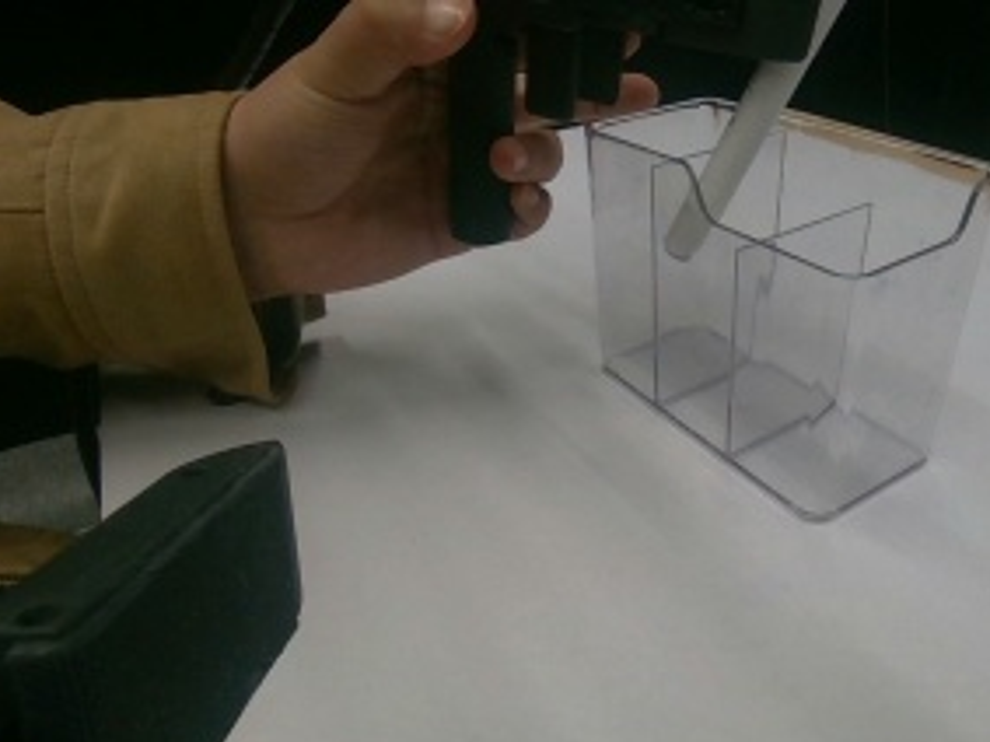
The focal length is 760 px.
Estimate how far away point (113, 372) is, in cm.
34.8
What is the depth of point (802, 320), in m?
0.211
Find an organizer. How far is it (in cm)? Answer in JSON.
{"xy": [778, 337], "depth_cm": 22.3}
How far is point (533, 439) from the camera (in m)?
0.292
